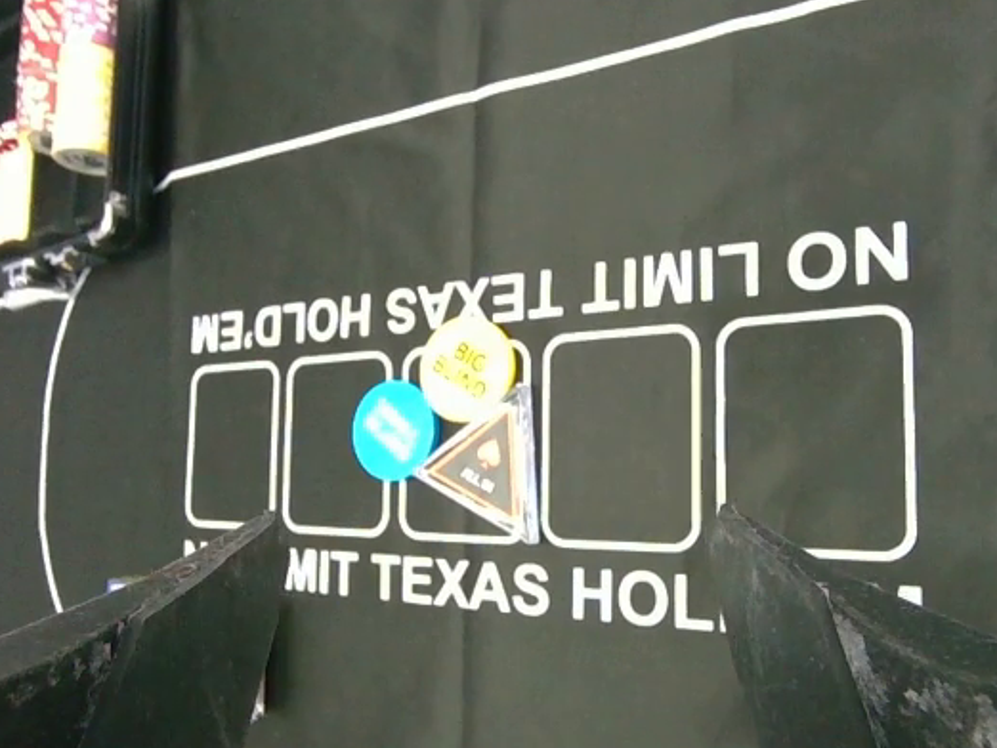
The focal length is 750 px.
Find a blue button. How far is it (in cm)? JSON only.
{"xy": [394, 418], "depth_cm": 37.4}
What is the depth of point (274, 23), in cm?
44.2
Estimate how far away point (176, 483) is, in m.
0.451
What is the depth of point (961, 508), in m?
0.262
